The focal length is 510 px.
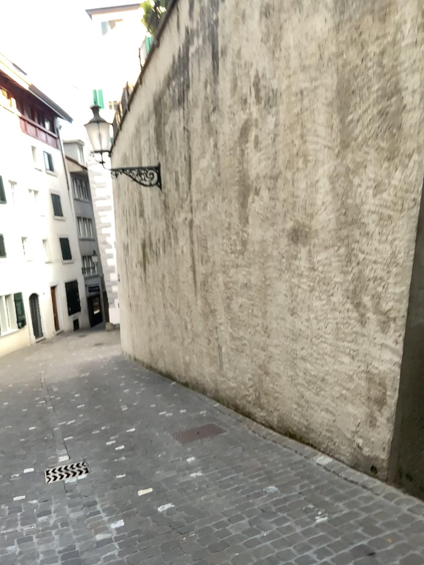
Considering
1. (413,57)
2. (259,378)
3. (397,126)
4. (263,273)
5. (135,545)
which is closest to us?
(413,57)

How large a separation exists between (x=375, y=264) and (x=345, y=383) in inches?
35.5

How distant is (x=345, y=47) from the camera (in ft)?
10.3

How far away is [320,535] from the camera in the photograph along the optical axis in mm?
2627

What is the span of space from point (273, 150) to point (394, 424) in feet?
7.88

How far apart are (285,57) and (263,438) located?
3261mm

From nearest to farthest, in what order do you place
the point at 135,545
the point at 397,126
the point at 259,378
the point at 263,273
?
the point at 397,126 < the point at 135,545 < the point at 263,273 < the point at 259,378

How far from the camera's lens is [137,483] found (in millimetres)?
3906

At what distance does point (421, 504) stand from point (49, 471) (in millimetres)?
3114

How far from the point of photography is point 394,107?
2.74 m

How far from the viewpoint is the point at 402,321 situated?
2.76 meters

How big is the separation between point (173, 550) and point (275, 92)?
3.37 meters

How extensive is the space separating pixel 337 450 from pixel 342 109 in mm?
2299

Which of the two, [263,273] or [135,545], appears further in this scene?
[263,273]

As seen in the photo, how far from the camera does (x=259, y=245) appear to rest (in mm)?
4662

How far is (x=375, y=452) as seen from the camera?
123 inches

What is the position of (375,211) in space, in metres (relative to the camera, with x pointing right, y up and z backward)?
(0.96, 0.41, -2.97)

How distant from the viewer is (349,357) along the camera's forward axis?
3353mm

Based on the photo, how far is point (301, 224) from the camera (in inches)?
151

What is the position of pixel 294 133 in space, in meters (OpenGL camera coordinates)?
(0.63, 1.14, -3.85)

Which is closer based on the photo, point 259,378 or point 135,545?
point 135,545

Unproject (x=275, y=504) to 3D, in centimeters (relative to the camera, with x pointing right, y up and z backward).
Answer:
(38, -134, -309)

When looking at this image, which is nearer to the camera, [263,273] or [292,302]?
[292,302]
